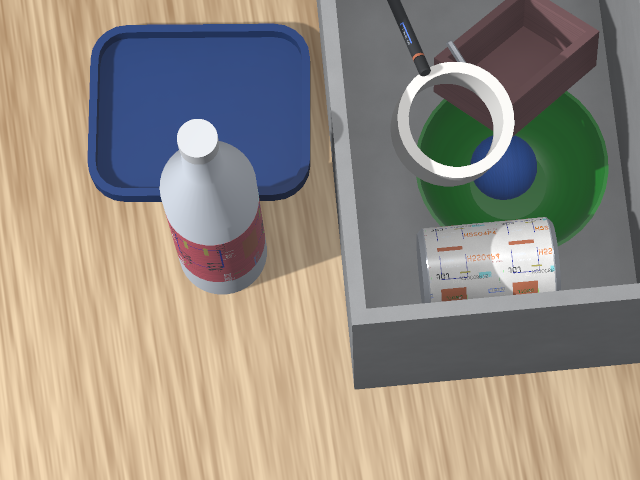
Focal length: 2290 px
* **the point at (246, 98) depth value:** 6.6 feet
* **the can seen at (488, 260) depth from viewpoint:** 6.0 feet
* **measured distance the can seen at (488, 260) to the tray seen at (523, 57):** 0.7 feet
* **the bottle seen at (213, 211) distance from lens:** 5.8 feet
